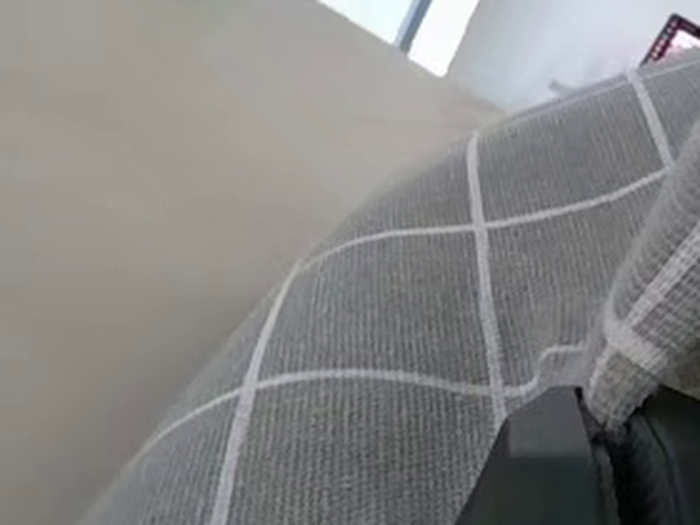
Query: Which is closer: the spot at pixel x=6, y=423, the spot at pixel x=563, y=263? Reply in plain English.
Result: The spot at pixel x=563, y=263 sits closer.
Query: Tell me the distance between the camera and the spot at pixel x=471, y=308. Give it in mm. Reply in plain English.
Result: Estimated at 138 millimetres.
Query: Is the spot at pixel x=508, y=458 or is the spot at pixel x=383, y=268 the farther one from the camera? Reply in plain English.
Result: The farther one is the spot at pixel x=383, y=268.
Query: Would you say the spot at pixel x=488, y=256 sits under 200 millimetres away from the camera?
Result: Yes.
Query: Estimate the camera's range to the spot at pixel x=378, y=216. Give it in mm. Reply in plain English.
Result: Maybe 164 millimetres.
